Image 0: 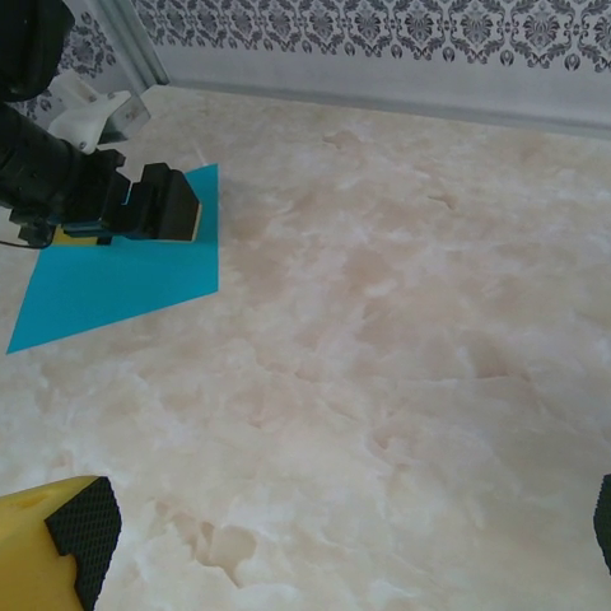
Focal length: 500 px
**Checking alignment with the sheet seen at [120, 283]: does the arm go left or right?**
For the sheet seen at [120, 283], it's left.

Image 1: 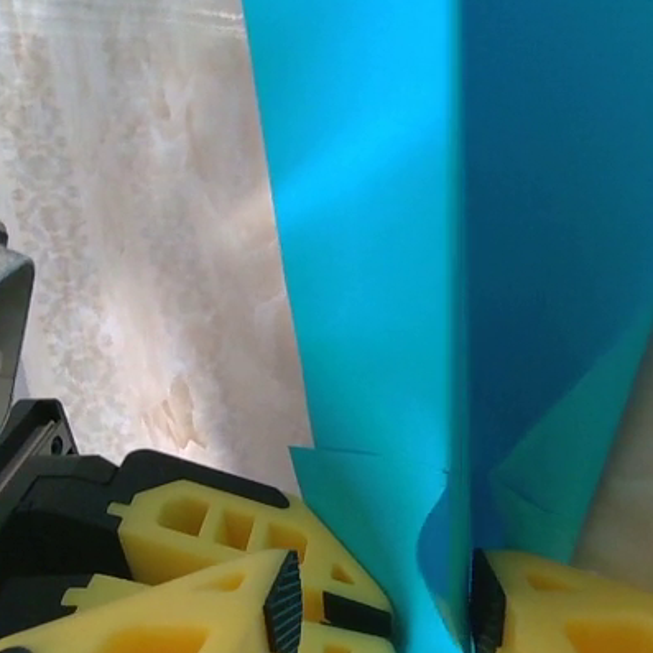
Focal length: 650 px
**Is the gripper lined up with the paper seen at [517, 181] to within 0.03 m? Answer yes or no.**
No.

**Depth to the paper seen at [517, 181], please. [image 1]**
Around 0.091 m.

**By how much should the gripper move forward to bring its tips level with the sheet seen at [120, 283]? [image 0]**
Close to 0.356 m.

